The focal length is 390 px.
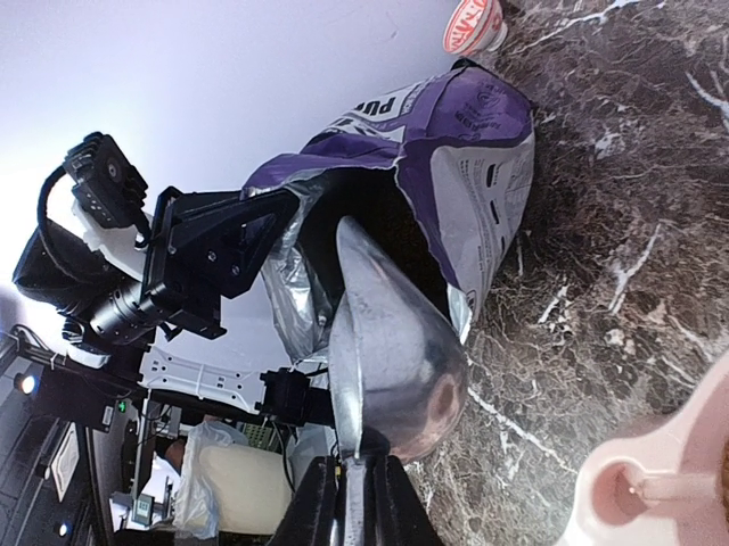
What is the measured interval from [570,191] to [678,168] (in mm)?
108

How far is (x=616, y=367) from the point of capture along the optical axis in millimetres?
216

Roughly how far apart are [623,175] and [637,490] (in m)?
0.221

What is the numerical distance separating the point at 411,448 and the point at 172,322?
0.613 ft

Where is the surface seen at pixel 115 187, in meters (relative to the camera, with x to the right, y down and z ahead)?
(-0.131, -0.048, 0.184)

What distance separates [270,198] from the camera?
0.724 feet

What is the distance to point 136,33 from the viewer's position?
0.517m

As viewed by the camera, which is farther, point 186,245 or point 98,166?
point 186,245

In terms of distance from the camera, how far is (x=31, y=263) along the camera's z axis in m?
0.203

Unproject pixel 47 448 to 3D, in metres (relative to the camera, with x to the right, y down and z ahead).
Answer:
(-3.682, 2.099, 3.355)

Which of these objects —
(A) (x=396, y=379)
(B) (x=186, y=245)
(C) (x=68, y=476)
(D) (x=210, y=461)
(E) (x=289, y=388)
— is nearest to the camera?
(A) (x=396, y=379)

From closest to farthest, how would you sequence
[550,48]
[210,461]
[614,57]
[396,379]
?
1. [396,379]
2. [614,57]
3. [550,48]
4. [210,461]

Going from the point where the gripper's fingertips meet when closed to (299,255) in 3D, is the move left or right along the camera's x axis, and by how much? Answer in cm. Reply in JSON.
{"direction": "left", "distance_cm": 3.8}

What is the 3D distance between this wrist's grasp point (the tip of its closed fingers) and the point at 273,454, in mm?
870

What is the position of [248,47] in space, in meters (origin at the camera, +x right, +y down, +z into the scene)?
(-0.179, -0.385, 0.571)

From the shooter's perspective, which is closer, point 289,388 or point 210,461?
point 289,388

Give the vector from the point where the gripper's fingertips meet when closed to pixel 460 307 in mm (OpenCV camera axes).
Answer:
(61, -33, 125)

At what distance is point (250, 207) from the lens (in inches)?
8.61

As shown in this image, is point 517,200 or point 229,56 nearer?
point 517,200

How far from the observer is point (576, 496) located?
16.3 centimetres

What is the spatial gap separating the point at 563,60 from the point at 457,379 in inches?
15.52

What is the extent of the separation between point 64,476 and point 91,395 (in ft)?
15.050

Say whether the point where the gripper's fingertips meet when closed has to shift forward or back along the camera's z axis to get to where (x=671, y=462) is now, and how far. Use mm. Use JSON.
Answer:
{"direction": "forward", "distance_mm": 28}

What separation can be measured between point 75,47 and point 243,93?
1.134ft

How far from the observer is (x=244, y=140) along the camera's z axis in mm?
638

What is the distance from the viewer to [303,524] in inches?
2.40

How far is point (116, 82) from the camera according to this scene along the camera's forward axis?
547 mm
